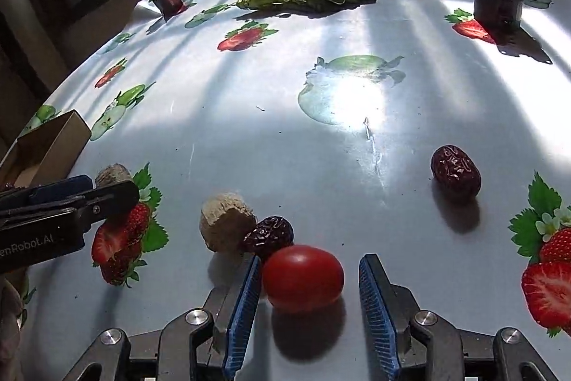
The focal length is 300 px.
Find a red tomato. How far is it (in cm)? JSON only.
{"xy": [303, 275], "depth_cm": 10.5}
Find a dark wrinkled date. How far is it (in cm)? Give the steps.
Position in the image: (270, 231)
Edge pixels: (245, 251), (290, 224)
Span in the image = √((290 - 245)² + (251 - 224)²) = 52 px
True span ≈ 2.4 cm
Distance from the camera = focal length × true span / span in the image = 300 × 2.4 / 52 = 13.8 cm
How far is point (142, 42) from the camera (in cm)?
44.3
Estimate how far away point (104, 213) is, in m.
0.136
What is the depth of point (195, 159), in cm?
19.3
